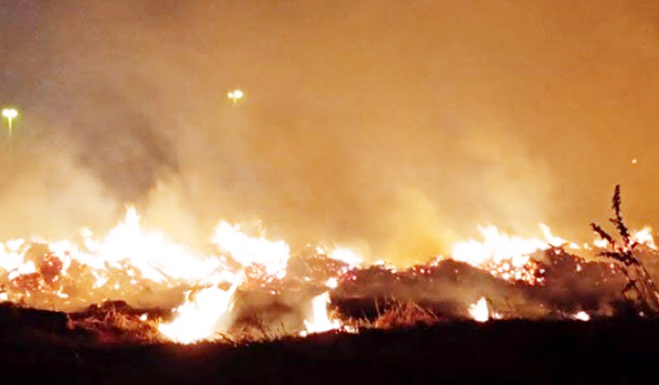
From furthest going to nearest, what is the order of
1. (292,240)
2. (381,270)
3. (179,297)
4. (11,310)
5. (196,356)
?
(292,240), (381,270), (179,297), (11,310), (196,356)

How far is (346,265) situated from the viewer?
116 feet

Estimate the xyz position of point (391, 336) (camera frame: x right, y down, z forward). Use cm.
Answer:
(59, 136, 686)

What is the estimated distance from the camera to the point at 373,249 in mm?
45784

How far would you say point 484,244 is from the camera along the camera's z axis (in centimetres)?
4090

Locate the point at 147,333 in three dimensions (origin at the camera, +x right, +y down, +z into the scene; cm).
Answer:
(-250, 194, 1014)

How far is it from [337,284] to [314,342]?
937 inches

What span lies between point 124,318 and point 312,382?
739 centimetres

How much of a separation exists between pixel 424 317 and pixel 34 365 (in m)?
4.22

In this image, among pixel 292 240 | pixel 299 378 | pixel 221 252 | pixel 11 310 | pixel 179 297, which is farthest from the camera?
pixel 292 240

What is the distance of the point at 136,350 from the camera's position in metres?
7.20

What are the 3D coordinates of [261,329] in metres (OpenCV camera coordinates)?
(-0.69, 1.39, 7.41)

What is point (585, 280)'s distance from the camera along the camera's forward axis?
29.6 m

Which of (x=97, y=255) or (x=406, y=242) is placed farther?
(x=406, y=242)

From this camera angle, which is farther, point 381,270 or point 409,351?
point 381,270

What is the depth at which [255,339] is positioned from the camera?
24.3ft

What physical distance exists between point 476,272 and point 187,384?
2667 cm

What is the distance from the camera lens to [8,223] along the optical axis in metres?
38.7

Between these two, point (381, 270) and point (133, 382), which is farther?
point (381, 270)

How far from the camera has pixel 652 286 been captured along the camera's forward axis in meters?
7.40

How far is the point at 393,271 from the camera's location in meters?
31.7

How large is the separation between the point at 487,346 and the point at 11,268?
29.4m

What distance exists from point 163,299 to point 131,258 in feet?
23.9
